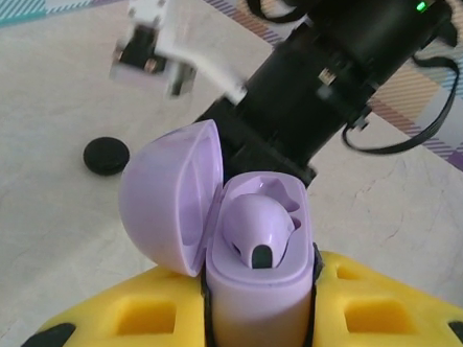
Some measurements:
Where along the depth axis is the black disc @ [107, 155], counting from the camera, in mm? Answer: I'd say 450 millimeters.
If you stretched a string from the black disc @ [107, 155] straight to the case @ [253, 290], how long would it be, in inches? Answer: Approximately 16.4 inches.
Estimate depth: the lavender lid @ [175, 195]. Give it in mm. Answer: Its depth is about 68 millimeters.
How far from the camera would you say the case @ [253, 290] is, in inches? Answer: 2.6 inches, roughly.
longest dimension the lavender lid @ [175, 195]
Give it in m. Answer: Best guess, 0.028 meters.
